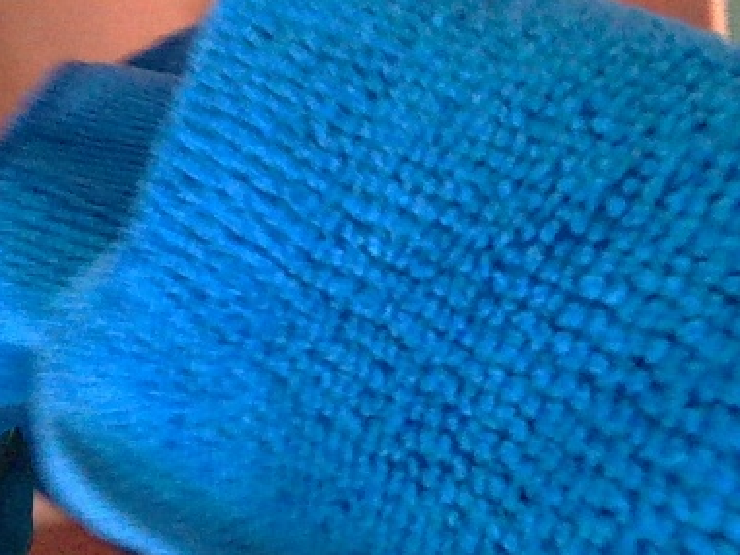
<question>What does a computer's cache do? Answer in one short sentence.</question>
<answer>A cache keeps often-used data close at hand so that it can be fetched faster.</answer>
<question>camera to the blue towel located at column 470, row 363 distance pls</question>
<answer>7.3 centimeters</answer>
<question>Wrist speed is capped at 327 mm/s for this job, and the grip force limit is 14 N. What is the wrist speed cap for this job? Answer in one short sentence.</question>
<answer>The wrist speed is capped at 327 mm/s.</answer>
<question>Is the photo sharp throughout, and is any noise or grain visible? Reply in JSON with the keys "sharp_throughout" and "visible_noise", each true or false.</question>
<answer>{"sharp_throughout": false, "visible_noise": true}</answer>
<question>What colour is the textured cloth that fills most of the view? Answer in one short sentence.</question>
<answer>The cloth is bright blue.</answer>
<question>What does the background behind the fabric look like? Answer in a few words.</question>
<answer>Plain, blurry, pinkish-brown</answer>
